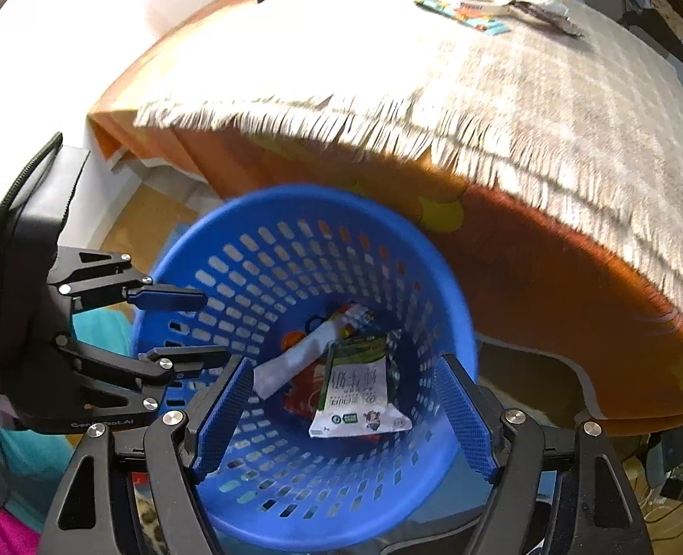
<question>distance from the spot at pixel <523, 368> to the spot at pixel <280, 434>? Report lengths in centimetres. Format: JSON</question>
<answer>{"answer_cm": 33.5}</answer>
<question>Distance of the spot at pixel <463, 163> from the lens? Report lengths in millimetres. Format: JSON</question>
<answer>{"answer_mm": 123}</answer>
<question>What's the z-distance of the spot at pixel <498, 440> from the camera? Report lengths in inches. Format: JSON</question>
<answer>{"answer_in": 2.5}</answer>
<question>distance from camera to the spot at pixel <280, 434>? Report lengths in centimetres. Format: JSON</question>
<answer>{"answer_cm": 32.0}</answer>
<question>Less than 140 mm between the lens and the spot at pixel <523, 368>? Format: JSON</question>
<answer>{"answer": false}</answer>
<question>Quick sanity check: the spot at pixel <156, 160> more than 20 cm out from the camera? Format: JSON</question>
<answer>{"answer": true}</answer>
